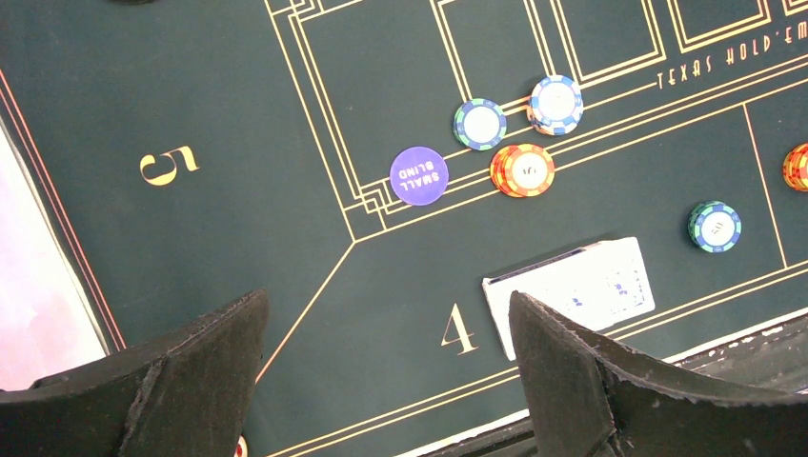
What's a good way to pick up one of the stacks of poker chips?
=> Grip the stack gently around its sides and lift it straight up so the chips don't slide apart.
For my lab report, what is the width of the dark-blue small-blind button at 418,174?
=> 0.047 meters
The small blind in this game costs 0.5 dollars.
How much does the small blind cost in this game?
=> The small blind costs 0.5 dollars.
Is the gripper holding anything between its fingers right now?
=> No, nothing appears to be held between the two fingers.
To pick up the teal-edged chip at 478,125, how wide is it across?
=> 0.042 meters
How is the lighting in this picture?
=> Bright, with some overexposed white areas.
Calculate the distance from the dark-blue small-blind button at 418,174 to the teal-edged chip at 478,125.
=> 0.061 meters
